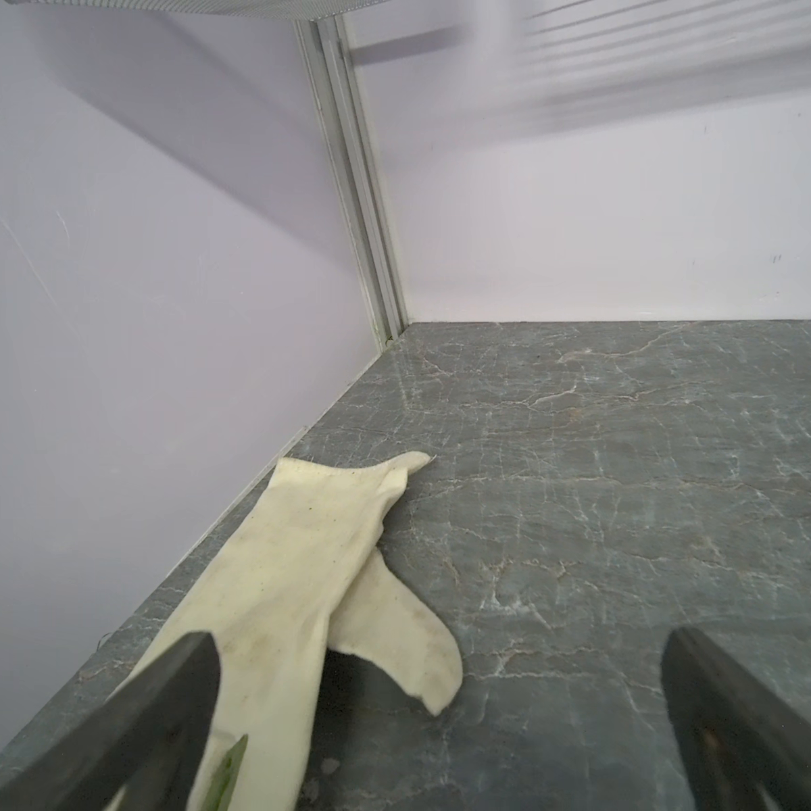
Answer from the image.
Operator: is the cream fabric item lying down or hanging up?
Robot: lying down
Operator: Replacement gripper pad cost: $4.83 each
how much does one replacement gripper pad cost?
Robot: $4.83
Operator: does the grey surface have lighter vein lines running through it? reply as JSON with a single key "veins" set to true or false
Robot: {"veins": true}
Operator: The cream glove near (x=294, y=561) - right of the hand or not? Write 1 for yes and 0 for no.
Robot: 0
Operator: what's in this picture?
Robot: A cream fabric item that looks like a glove lies on a grey marble-patterned surface next to pale walls, with dark gripper fingers at the bottom edges.
